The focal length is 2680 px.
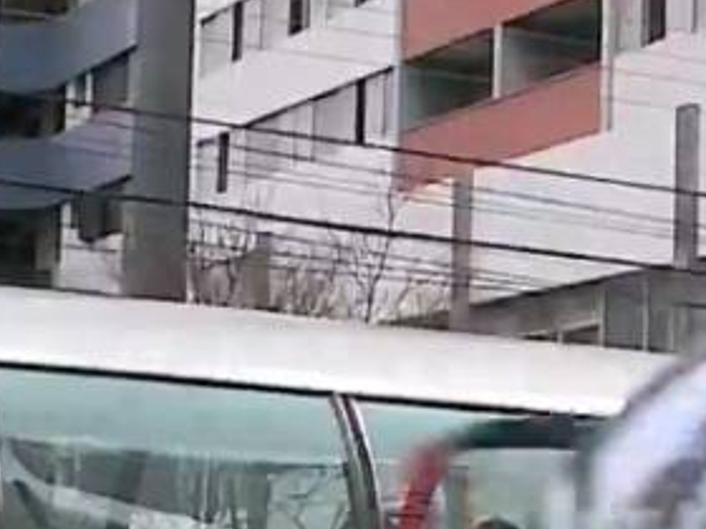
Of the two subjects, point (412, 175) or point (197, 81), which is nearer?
point (412, 175)

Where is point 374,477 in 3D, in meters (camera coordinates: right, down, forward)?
(0.08, 0.84, 10.56)

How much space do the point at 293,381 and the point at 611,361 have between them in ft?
6.20

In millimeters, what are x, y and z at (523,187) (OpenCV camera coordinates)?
(2418, -1092, 38052)

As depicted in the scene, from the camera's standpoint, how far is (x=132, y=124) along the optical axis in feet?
173

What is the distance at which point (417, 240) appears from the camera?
38.7 m

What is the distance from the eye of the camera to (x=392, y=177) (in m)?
43.3

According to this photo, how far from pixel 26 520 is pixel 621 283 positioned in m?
25.7

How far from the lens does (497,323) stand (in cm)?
3879

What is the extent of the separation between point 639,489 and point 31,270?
173ft

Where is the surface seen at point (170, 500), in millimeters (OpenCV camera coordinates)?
(-704, 909, 10331)

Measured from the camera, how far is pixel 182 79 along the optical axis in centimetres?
5257

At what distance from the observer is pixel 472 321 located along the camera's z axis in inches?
1521

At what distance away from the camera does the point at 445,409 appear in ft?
35.9

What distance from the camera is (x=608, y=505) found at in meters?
6.63

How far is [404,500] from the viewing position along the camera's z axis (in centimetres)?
1047

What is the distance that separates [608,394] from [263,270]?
1183 inches

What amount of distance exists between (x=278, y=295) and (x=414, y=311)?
2.22 m

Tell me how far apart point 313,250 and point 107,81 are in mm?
14257
